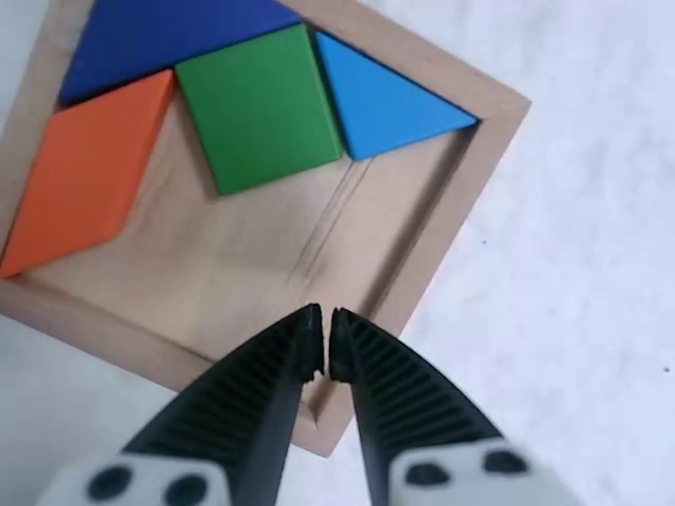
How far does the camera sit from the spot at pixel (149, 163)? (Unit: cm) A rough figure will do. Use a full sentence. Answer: From the viewpoint of this photo, the spot at pixel (149, 163) is 13 centimetres away.
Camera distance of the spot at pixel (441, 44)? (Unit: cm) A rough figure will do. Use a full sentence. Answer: Along the camera's viewing axis, the spot at pixel (441, 44) is 13 centimetres out.
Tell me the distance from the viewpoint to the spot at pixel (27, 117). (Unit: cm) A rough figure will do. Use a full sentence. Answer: The range from the camera to the spot at pixel (27, 117) is 12 centimetres.
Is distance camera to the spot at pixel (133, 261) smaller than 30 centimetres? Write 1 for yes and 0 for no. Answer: 1
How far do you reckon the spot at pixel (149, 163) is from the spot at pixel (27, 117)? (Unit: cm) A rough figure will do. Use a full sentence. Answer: The distance from the spot at pixel (149, 163) to the spot at pixel (27, 117) is 3 centimetres.
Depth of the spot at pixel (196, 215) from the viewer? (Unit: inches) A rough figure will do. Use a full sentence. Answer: Seen from the camera, the spot at pixel (196, 215) lies at a depth of 5 inches.
